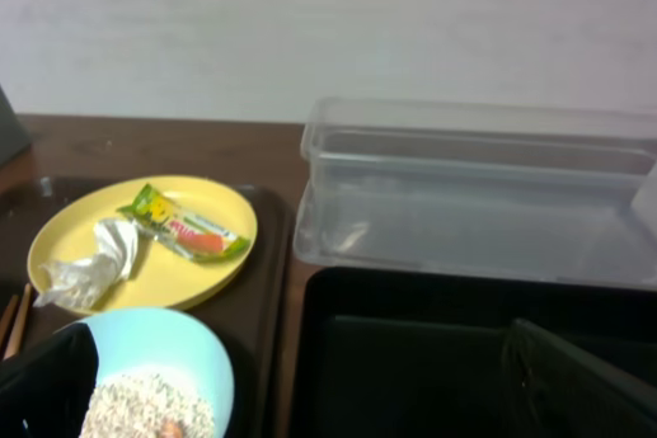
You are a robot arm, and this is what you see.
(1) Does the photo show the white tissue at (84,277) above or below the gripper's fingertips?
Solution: Above
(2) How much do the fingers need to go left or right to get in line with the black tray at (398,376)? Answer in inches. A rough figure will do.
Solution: 3 in to the right
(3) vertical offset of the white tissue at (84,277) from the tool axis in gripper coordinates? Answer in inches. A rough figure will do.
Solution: 4 in down
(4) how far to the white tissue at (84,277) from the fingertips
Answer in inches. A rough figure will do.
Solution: About 9 in
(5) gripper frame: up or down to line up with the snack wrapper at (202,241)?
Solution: Down
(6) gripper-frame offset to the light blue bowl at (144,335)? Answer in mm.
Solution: 90 mm to the left, 103 mm down, 122 mm forward
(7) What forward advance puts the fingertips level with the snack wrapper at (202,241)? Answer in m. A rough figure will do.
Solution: About 0.24 m
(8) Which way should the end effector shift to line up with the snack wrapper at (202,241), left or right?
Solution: Left
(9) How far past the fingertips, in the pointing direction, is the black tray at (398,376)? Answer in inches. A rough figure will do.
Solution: About 5 in
